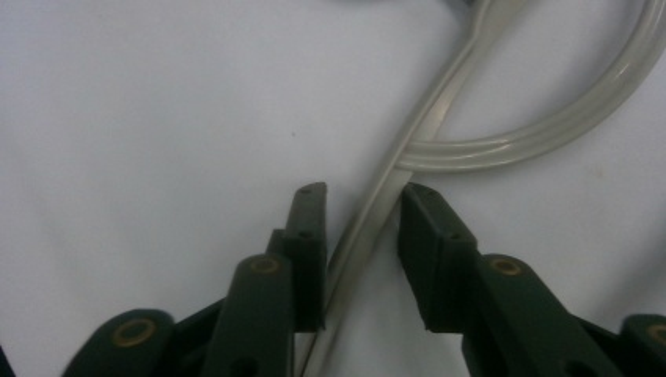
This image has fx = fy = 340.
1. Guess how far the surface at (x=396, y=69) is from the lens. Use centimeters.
10.9 cm
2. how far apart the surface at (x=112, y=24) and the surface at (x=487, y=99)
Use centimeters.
12.6 cm
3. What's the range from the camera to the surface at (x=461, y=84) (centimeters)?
10.6 cm
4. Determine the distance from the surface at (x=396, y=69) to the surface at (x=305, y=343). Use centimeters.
8.9 cm
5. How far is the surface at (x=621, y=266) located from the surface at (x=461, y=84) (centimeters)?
7.4 cm
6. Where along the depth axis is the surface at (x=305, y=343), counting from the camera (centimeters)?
10.1 cm
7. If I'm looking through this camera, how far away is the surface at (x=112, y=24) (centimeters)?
11.4 cm
